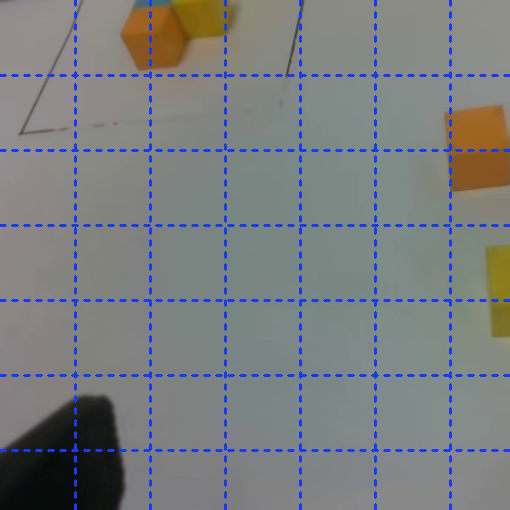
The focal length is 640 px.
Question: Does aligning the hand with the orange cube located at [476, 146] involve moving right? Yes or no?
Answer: yes

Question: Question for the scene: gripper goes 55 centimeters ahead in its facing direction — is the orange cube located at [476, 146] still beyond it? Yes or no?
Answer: no

